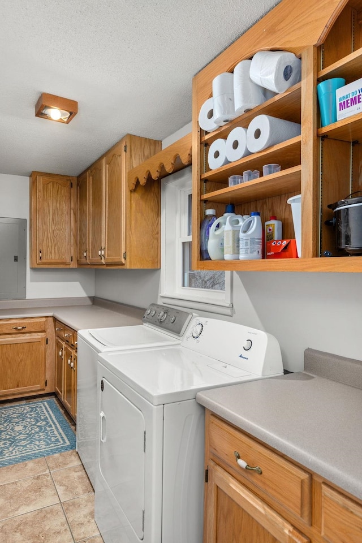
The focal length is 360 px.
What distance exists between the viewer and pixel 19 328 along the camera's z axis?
11.0 ft

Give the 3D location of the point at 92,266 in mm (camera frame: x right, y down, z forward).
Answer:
(-832, -45, 3402)

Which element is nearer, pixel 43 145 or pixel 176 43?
pixel 176 43

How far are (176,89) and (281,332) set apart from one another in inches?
54.4

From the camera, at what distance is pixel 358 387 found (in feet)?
4.32

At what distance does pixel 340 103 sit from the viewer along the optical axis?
1094 millimetres

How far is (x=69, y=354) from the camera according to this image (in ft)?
9.56

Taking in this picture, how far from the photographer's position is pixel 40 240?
3.72 meters

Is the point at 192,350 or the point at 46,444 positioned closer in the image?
the point at 192,350

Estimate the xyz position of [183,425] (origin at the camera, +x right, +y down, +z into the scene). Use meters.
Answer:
(0.01, 0.56, 1.31)

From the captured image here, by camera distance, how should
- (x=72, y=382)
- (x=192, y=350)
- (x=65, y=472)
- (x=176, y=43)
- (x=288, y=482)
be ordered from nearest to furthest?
1. (x=288, y=482)
2. (x=176, y=43)
3. (x=192, y=350)
4. (x=65, y=472)
5. (x=72, y=382)

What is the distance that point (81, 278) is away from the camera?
14.2 feet

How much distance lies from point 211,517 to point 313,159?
124 centimetres

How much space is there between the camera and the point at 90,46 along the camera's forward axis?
1.58 metres

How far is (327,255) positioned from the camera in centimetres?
115

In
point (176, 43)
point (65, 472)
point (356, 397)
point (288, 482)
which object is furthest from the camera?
point (65, 472)

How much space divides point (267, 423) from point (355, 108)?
94 cm

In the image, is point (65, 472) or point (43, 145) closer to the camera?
point (65, 472)

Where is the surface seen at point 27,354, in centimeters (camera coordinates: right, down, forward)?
(-144, 79, 341)

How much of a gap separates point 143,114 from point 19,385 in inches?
104

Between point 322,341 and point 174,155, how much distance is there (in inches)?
49.1

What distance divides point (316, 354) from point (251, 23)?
1.35 meters

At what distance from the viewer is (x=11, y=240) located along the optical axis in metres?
3.91
